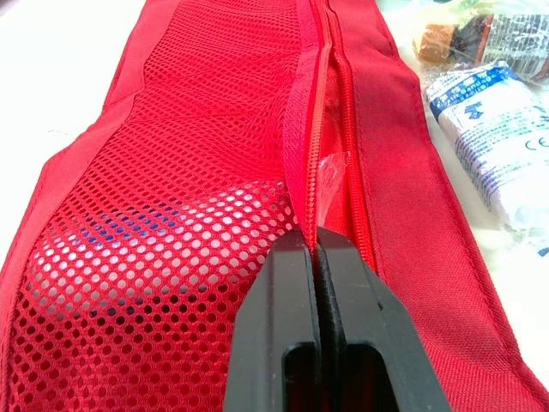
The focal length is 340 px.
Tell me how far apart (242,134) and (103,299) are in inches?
3.26

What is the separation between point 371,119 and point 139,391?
5.41 inches

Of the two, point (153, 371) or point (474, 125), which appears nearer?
point (153, 371)

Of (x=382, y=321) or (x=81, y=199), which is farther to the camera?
(x=81, y=199)

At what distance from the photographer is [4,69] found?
25.4cm

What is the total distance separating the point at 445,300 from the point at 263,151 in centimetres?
8.4

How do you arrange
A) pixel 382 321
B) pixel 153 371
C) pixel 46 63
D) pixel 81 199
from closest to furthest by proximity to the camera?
pixel 382 321 < pixel 153 371 < pixel 81 199 < pixel 46 63

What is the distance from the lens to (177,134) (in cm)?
15.3

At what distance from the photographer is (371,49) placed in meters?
0.18

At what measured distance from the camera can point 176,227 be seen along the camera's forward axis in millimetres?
112

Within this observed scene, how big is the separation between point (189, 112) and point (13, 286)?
0.10m

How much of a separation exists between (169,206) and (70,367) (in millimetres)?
56

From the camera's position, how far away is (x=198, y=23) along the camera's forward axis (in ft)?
0.68

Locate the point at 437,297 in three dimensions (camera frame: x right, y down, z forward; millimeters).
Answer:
(53, 30, 111)

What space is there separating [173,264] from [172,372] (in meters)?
0.03

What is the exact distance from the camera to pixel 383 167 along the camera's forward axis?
5.62 inches

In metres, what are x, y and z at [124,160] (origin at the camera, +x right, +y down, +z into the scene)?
(-0.065, -0.020, 0.143)

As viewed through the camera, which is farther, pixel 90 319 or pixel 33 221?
pixel 33 221

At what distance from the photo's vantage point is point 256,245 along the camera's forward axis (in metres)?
0.10

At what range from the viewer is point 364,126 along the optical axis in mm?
152

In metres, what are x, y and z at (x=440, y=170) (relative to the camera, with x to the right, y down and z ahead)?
(0.072, -0.016, 0.147)

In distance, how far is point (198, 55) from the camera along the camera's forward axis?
0.19 meters

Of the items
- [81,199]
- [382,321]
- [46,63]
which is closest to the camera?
[382,321]
